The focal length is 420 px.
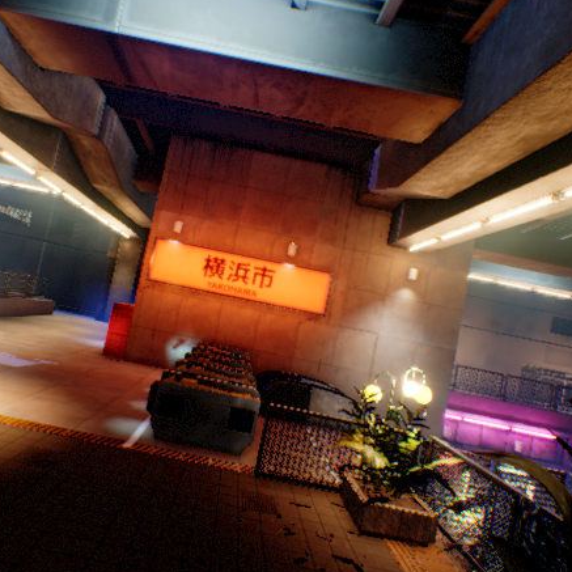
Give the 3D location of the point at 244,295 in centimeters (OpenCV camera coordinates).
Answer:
(-164, 34, 1560)

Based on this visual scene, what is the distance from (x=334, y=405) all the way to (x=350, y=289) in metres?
5.77

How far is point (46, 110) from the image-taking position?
34.3 feet

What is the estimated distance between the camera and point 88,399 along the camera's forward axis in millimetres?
9014

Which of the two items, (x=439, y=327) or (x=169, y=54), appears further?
(x=439, y=327)

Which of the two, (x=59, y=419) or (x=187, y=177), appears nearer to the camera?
(x=59, y=419)

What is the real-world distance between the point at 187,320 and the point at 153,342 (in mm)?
1520

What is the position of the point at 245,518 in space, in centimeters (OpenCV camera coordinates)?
(-55, 304, 544)

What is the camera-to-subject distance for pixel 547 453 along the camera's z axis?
21.3 m

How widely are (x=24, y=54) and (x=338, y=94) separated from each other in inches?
286

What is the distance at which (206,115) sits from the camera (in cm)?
1610

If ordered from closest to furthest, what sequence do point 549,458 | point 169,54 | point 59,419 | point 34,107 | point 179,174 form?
1. point 59,419
2. point 169,54
3. point 34,107
4. point 179,174
5. point 549,458

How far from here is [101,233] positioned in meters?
39.2

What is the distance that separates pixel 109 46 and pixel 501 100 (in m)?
7.75

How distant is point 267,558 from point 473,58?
946 cm

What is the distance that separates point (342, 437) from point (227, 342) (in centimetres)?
941

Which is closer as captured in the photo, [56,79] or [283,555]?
[283,555]

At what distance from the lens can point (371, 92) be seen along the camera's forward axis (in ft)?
29.5

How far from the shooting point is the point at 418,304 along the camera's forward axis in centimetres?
1657

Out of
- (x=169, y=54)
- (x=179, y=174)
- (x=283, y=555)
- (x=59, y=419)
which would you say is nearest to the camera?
(x=283, y=555)

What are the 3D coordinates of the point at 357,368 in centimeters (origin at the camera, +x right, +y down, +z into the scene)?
(261, 311, 1615)

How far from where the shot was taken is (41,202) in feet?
126

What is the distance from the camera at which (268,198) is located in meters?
16.1
